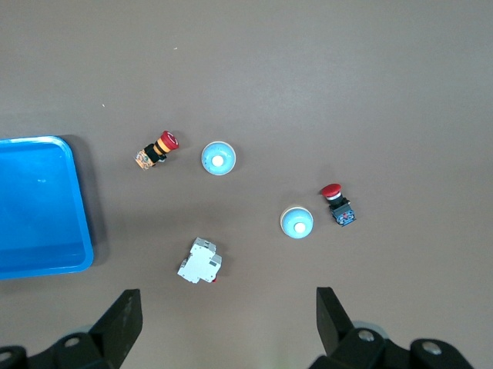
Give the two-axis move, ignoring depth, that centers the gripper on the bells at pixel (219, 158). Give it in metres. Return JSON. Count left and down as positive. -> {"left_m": 0.037, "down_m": -0.065}
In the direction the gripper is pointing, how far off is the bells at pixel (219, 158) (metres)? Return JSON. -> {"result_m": 0.376}
